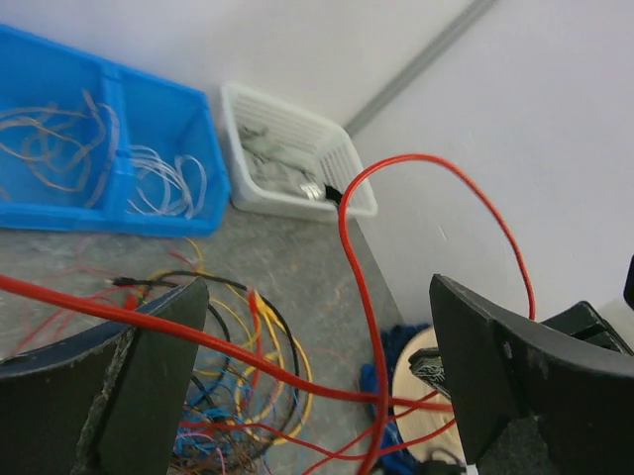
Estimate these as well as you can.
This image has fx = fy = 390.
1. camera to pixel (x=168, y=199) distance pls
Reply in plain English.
Roughly 63.7 cm from the viewpoint.
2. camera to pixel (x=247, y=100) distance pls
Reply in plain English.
Somewhere near 77.3 cm.
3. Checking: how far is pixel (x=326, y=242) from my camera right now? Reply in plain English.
It's roughly 85.9 cm from the lens.
